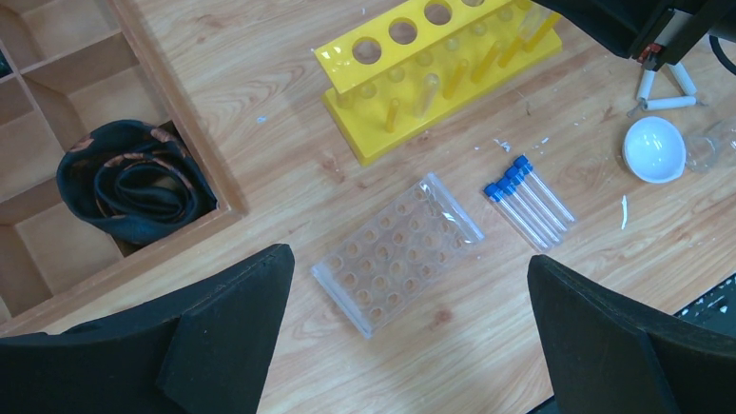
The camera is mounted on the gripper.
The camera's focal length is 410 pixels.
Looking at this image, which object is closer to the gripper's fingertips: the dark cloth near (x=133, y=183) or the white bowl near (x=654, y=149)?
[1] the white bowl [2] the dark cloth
2
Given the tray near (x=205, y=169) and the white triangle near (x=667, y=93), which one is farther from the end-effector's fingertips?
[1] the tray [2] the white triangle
2
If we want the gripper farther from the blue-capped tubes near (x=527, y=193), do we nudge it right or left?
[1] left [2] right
1
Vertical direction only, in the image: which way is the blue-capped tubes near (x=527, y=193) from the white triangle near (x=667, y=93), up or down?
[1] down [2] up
1
